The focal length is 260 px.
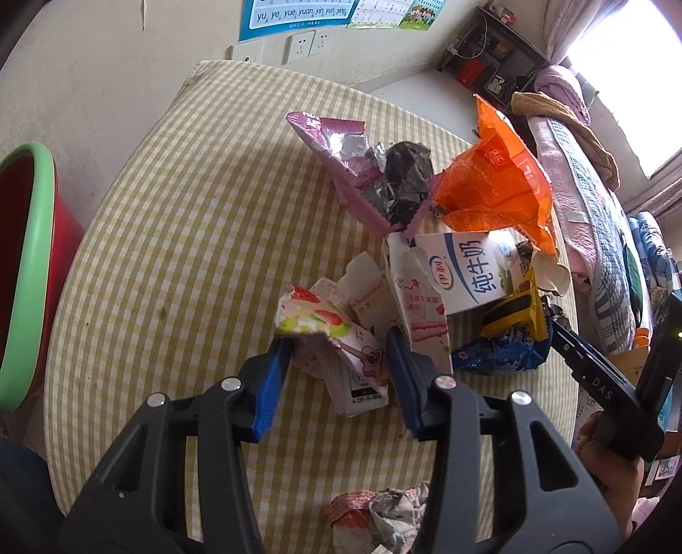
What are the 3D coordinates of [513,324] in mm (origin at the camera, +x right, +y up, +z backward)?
(118, -39, -147)

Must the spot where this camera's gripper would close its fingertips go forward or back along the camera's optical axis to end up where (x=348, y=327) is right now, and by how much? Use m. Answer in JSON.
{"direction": "back", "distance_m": 0.023}

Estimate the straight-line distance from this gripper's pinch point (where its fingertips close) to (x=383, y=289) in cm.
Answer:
3.5

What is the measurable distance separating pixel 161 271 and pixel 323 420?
12.9cm

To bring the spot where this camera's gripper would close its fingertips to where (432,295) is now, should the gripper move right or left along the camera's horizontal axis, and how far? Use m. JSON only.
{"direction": "right", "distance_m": 0.041}

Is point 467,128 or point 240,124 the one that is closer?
point 240,124

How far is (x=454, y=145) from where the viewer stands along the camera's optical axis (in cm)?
27.4

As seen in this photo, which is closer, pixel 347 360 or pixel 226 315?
pixel 347 360

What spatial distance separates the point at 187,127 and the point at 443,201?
22.2 cm

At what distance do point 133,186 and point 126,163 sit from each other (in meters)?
0.031

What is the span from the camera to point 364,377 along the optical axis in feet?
0.342

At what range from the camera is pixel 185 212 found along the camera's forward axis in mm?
148

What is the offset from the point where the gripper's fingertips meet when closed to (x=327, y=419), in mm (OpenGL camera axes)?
(-7, -52, -1)

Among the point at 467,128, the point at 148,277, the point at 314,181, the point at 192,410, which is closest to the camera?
the point at 192,410

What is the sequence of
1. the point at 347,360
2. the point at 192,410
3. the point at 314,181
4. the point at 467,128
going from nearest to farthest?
the point at 192,410 → the point at 347,360 → the point at 314,181 → the point at 467,128

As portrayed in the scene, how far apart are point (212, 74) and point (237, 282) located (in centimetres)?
23.9

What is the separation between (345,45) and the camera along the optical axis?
2.009 feet

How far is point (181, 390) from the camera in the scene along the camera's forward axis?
113 mm

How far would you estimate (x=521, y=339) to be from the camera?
14.7 centimetres

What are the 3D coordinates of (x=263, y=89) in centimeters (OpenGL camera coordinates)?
(-7.6, 17.9, -21.3)

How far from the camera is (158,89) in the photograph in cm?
28.7

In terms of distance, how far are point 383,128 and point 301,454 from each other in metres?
0.283

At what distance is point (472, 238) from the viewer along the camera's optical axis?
0.164m

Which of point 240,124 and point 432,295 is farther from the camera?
point 240,124

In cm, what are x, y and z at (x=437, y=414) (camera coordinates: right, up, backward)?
(2.9, -4.3, -6.4)

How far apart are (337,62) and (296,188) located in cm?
78.9

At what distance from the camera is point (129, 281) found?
0.121 m
